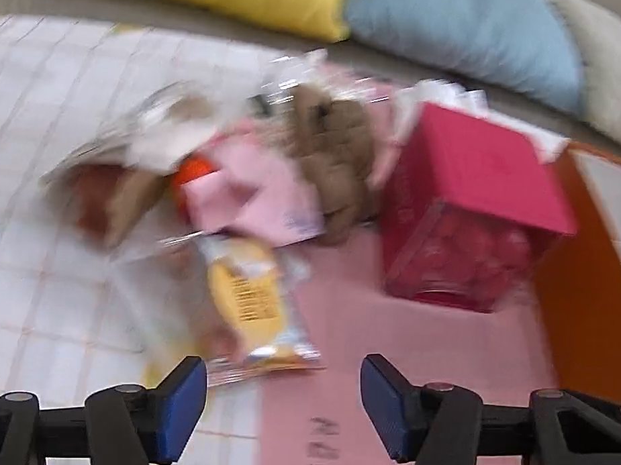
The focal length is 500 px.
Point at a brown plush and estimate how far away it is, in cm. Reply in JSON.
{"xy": [333, 137], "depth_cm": 41.3}
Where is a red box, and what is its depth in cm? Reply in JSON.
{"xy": [472, 207], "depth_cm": 32.4}
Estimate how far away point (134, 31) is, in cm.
56.5
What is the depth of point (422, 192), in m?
0.36
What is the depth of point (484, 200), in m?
0.33
